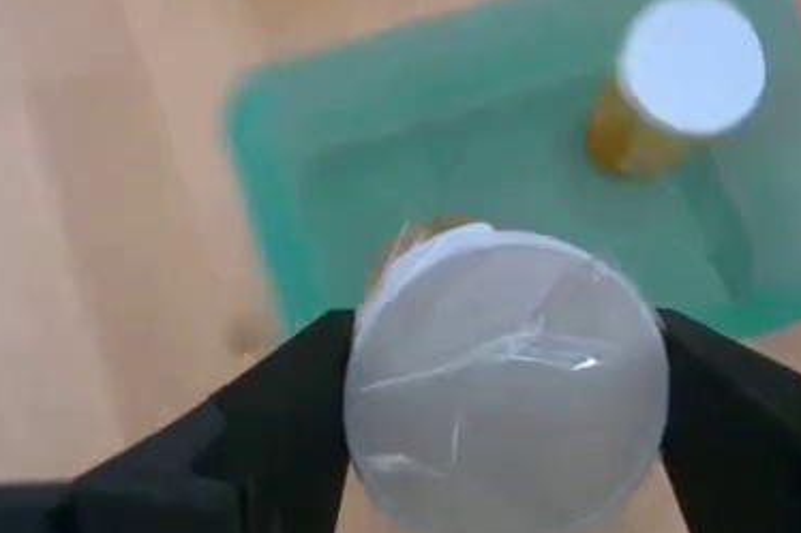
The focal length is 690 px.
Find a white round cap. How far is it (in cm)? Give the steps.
Pixel: (692, 58)
Edges: (627, 38), (762, 87)
Span in the image = √((762 - 627)² + (87 - 38)²) = 144 px
Physical span ≈ 4.5 cm
Depth = focal length · physical span / span in the image = 690 · 4.5 / 144 = 21.6 cm
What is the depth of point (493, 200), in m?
0.279
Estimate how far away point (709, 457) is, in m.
0.080
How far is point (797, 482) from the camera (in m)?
0.065
